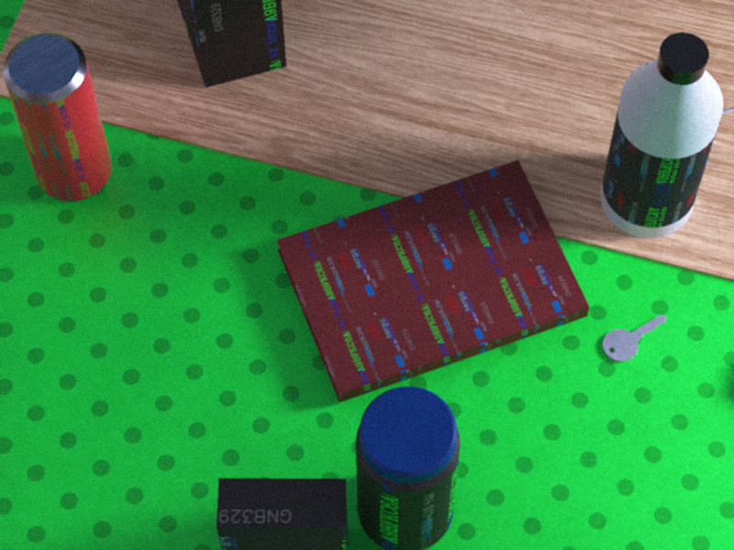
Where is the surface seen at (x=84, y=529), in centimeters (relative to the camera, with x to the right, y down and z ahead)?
(-17.8, 16.1, 117.4)

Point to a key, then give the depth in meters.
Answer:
(628, 340), 1.229 meters

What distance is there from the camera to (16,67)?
1175 mm

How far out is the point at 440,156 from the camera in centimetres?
129.6

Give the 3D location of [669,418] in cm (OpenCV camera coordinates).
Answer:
(19.7, 9.3, 120.7)

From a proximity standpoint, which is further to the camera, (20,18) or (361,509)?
(20,18)

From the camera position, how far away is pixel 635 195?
1.222 metres

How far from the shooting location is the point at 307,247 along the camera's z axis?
49.08 inches

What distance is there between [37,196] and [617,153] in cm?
40.1

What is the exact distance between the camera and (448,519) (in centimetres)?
114.6

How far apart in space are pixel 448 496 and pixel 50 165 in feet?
1.170

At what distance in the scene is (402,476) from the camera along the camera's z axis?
104.8 centimetres

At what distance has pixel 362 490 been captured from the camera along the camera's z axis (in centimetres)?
110.5

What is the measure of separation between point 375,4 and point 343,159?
134 mm

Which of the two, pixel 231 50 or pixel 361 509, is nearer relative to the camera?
pixel 361 509

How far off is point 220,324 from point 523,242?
210 mm

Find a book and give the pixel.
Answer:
(430, 280)

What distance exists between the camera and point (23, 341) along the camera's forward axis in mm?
1235

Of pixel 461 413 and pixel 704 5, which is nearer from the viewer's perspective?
pixel 461 413
